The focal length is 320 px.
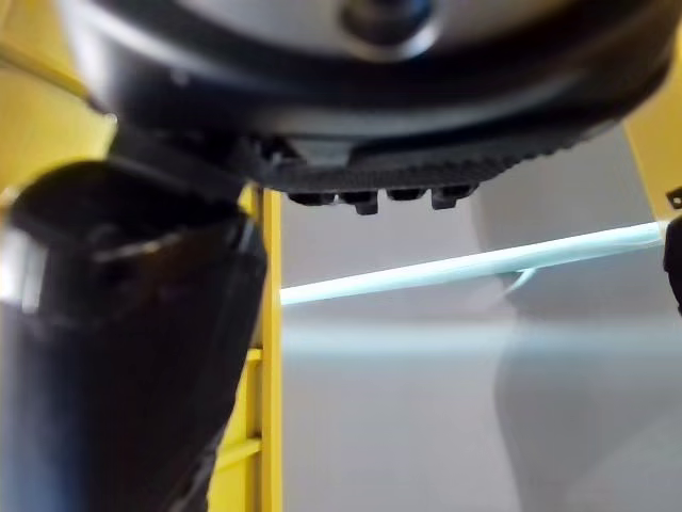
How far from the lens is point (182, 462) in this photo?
0.219ft

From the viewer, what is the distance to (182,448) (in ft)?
0.21

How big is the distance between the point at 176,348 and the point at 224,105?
42mm

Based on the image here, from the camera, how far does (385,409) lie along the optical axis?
0.85 metres

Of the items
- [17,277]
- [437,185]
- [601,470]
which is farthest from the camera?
[601,470]

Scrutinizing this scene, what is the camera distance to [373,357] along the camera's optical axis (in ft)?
2.88

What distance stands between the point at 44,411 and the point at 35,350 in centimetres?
1.0

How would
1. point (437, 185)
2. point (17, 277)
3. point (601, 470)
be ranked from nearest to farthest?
1. point (17, 277)
2. point (437, 185)
3. point (601, 470)

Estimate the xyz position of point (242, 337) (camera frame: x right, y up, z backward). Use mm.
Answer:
(-23, -16, -69)

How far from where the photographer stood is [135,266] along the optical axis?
0.05m

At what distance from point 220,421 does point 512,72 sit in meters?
0.09

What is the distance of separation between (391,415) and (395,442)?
0.213 feet

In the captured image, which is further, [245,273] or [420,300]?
[420,300]

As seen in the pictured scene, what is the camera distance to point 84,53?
51 millimetres

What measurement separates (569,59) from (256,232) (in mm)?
60

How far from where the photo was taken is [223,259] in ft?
0.20

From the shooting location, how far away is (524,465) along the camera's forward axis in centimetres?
76.0

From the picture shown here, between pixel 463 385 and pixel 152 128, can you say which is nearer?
pixel 152 128

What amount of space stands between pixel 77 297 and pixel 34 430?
0.078 ft

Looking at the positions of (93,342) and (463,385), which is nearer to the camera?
(93,342)

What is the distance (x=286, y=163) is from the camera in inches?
2.43

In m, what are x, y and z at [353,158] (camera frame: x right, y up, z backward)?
(0.001, 0.020, -0.061)

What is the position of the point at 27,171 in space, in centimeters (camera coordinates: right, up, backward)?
(-24.9, 7.0, -24.6)
